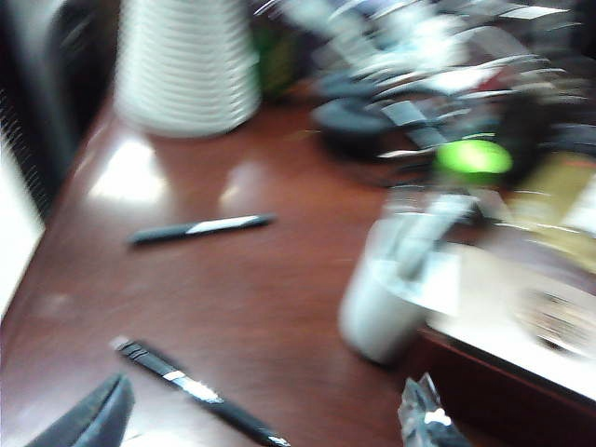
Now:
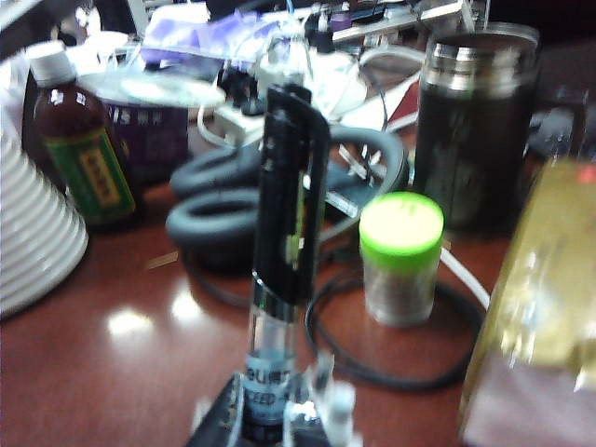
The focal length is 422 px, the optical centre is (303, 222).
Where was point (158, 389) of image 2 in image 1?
[310, 199]
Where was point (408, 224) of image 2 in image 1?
[485, 157]
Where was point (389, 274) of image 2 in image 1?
[462, 180]
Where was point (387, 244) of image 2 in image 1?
[471, 163]
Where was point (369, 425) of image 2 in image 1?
hidden
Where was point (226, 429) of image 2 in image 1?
on the gripper
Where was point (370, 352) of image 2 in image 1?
hidden
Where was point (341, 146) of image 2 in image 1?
[440, 95]
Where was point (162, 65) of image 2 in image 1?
out of view
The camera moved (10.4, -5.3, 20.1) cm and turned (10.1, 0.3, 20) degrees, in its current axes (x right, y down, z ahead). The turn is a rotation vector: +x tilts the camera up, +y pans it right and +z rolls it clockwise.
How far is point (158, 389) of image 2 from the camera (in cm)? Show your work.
Same point in image 1: (310, 199)
Lens distortion: small
With the camera's turn undone = (310, 199) rotated by (-10.1, -0.3, -20) degrees = (312, 272)
Parallax in x = 312 − 158 = 154 px
Pixels from centre = 312 − 303 = 9 px
Depth = (focal length × move right − pixels from centre × move ahead) / parallax = (422 × 10.4 − 9 × 20.1) / 154 = (4388.8 − 180.9) / 154 = 4207.9 / 154 = 27.3 cm
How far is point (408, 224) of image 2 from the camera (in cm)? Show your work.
Same point in image 1: (485, 157)
Lens distortion: small
With the camera's turn undone = (485, 157) rotated by (-10.1, -0.3, -20) degrees = (458, 174)
Parallax in x = 458 − 408 = 50 px
Pixels from centre = 458 − 303 = 155 px
Depth = (focal length × move right − pixels from centre × move ahead) / parallax = (422 × 10.4 − 155 × 20.1) / 50 = (4388.8 − 3115.5) / 50 = 1273.3 / 50 = 25.5 cm
